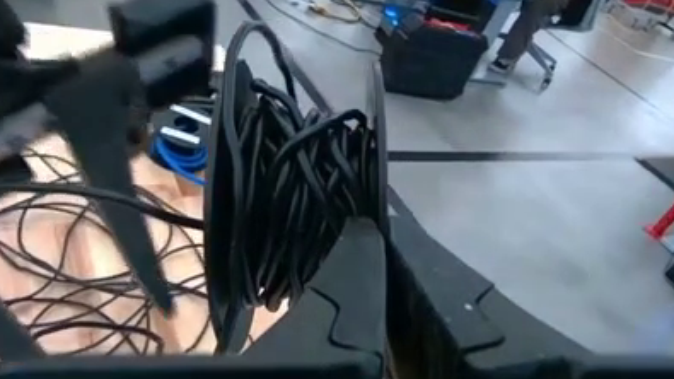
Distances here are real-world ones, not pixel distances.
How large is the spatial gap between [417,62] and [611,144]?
1.481 meters

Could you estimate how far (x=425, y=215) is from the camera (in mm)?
2092

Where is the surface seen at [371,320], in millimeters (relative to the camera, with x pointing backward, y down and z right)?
(-66, 15, 4)

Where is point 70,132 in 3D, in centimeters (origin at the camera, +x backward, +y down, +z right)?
(-17.1, -1.8, -8.4)

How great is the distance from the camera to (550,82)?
391.3cm

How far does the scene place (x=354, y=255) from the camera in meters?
0.083

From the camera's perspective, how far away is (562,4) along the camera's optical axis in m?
3.140

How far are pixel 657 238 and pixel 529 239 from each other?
0.881m

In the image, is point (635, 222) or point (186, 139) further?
point (635, 222)

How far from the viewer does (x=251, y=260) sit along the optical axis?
13.1cm

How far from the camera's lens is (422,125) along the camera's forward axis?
8.750 ft

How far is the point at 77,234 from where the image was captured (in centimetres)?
42.6

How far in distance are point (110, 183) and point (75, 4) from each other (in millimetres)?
2518

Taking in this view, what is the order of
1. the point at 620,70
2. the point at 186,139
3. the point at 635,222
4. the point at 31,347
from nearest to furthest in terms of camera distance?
the point at 31,347, the point at 186,139, the point at 635,222, the point at 620,70

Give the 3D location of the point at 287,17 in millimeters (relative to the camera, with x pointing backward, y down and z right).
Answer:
(-3097, -988, -285)

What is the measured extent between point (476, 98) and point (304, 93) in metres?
1.209

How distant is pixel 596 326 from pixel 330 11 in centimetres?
234.4

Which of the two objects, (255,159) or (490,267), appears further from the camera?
(490,267)

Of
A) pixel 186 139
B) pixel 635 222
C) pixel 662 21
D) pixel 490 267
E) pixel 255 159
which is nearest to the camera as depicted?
pixel 255 159

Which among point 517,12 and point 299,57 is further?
point 517,12

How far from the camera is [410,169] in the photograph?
2.300 metres

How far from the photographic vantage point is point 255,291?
0.133 meters

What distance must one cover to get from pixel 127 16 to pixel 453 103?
9.684 feet
